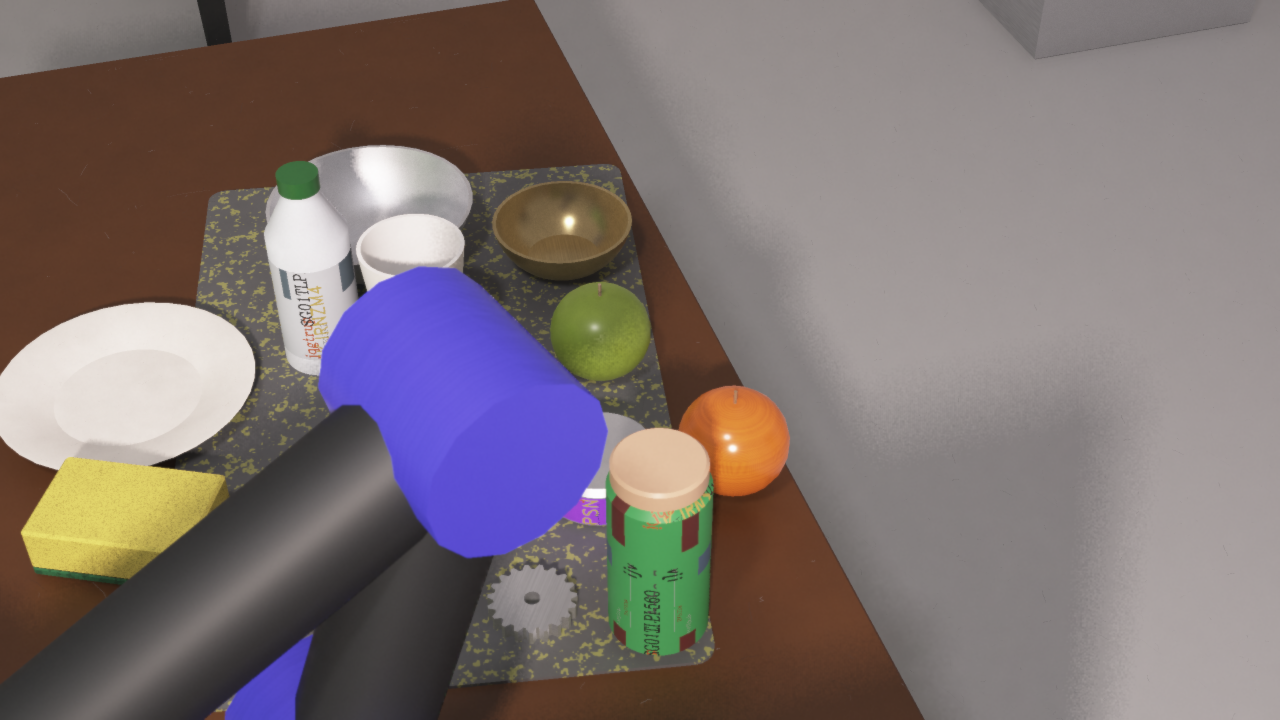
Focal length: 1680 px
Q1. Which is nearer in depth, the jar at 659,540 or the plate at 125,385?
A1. The jar

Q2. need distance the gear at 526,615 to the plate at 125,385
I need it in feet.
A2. About 1.3 ft

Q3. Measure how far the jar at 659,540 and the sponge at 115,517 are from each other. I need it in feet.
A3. About 1.2 ft

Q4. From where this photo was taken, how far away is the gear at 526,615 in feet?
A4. About 3.5 ft

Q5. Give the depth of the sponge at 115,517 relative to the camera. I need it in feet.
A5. About 3.6 ft

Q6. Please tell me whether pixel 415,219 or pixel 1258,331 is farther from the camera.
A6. Pixel 1258,331

